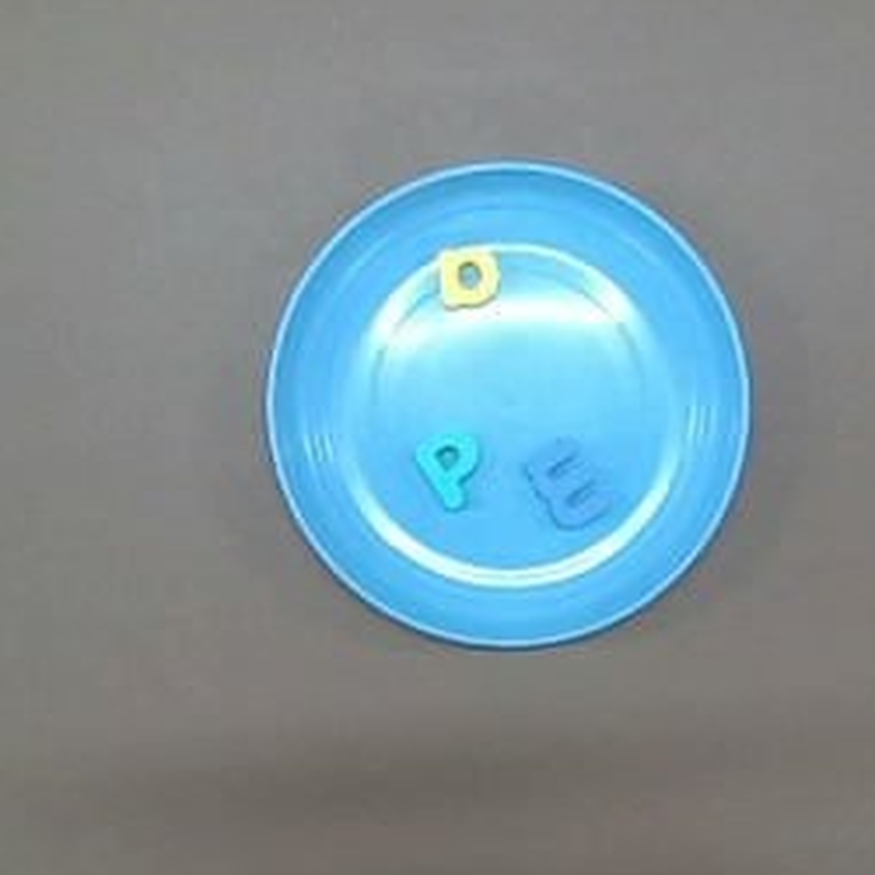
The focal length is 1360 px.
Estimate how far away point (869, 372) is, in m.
0.581
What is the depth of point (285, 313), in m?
0.546
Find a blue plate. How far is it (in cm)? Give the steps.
Pixel: (512, 372)
Opposite edges: (267, 406), (747, 406)
Apparent size = 747 - 267 = 480 px
Real size ≈ 19.7 cm
Distance = focal length * real size / apparent size = 1360 * 19.7 / 480 = 55.8 cm
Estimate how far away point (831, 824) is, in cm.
59.8
